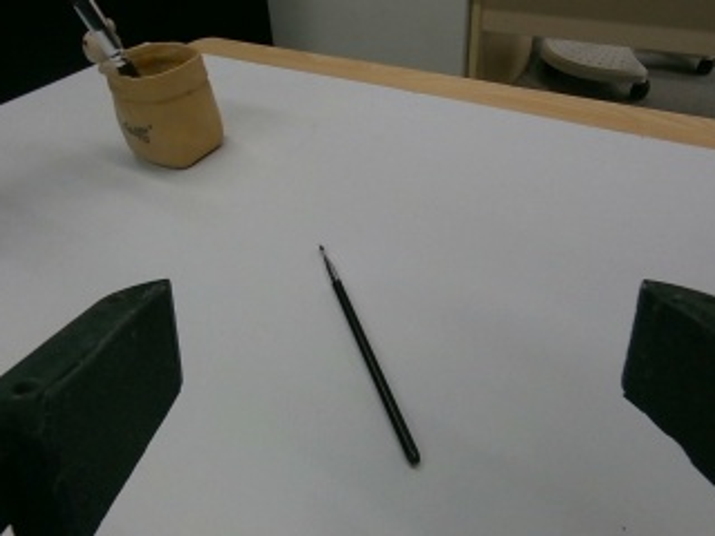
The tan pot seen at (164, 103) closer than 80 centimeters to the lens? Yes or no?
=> Yes
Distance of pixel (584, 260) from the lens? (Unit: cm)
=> Close to 28.3 centimeters.
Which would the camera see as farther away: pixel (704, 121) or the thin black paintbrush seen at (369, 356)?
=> Pixel (704, 121) is more distant.
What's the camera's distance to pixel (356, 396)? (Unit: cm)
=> Estimated at 22.9 centimeters.
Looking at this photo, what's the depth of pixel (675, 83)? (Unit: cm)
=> The camera is 172.4 centimeters from pixel (675, 83).
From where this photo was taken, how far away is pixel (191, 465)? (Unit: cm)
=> Maybe 21.0 centimeters.
